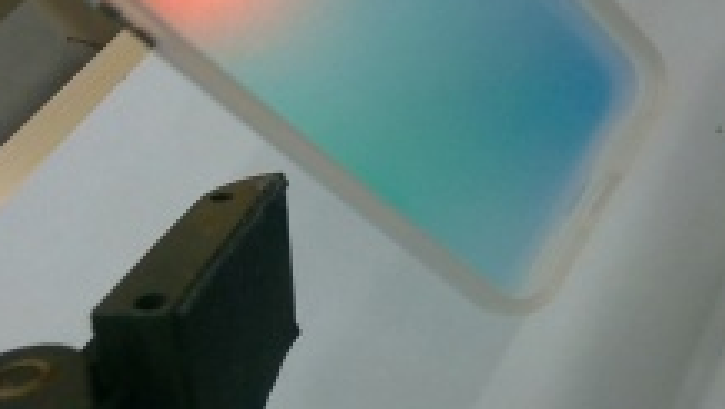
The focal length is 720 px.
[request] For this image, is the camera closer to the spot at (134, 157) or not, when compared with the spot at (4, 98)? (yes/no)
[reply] yes
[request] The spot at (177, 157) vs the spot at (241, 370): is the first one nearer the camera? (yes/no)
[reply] no
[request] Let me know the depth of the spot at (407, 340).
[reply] around 24.1 cm
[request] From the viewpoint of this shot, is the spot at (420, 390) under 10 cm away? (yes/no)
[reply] no
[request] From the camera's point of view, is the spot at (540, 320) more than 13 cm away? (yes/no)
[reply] yes
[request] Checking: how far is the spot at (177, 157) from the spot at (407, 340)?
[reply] around 17.5 cm
